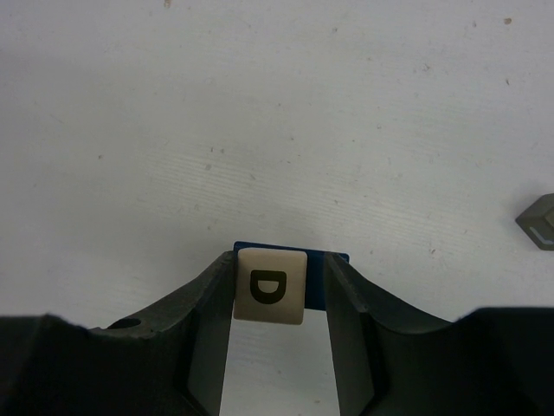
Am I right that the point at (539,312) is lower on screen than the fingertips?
yes

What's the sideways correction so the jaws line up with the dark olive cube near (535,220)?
right: 16.5cm

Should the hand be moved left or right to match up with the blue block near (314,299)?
right

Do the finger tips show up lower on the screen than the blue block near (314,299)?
no

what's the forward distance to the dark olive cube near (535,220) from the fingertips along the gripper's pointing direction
5.5cm

